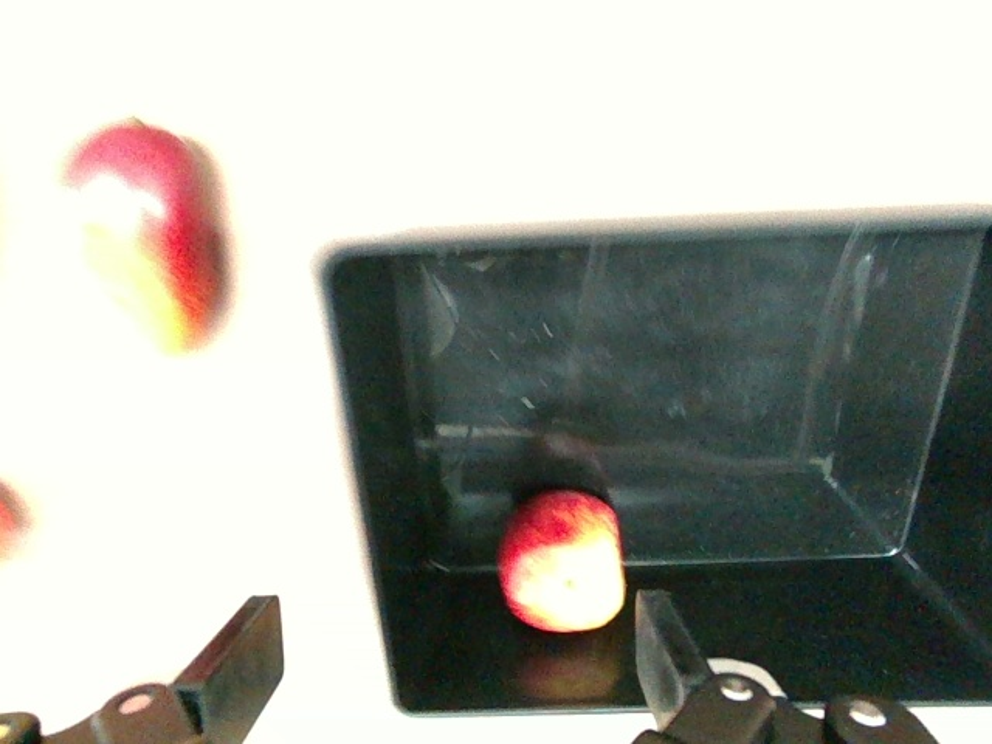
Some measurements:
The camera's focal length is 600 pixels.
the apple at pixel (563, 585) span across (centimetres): 7.0
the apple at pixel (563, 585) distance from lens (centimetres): 32.0
